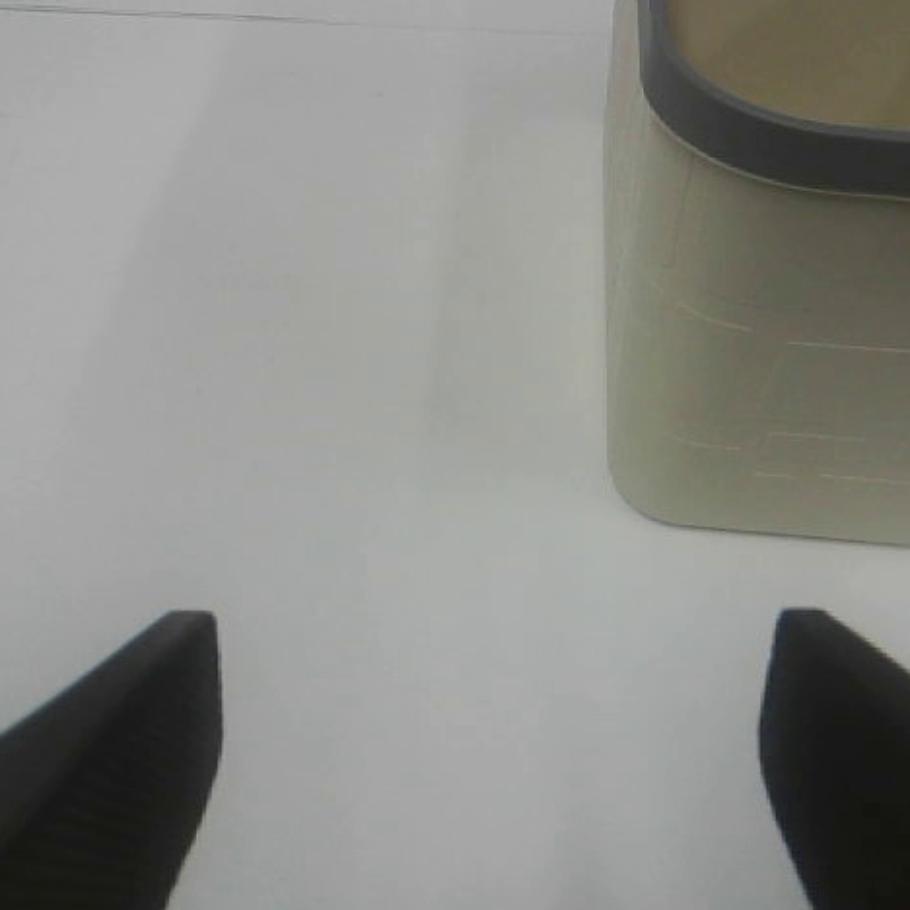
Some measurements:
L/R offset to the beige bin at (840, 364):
right by 12.0 centimeters
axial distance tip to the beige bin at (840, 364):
20.5 centimeters
